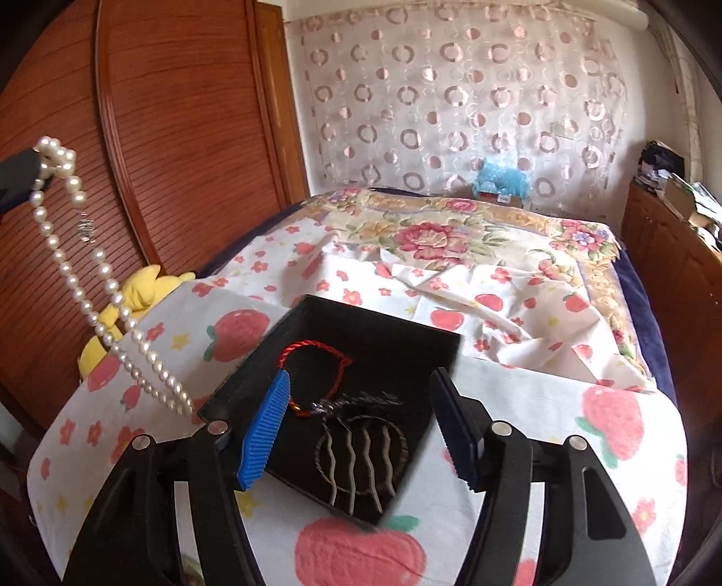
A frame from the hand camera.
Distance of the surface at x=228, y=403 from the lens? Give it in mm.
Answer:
161 millimeters or so.
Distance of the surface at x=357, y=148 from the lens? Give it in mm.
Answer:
1827 millimeters or so.
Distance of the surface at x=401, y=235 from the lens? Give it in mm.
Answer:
988 millimeters or so.
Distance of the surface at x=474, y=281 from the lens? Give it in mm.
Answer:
722 millimeters or so.
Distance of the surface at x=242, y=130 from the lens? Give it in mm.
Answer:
891 millimeters or so.
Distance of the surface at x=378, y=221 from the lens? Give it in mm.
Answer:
1100 millimeters or so.
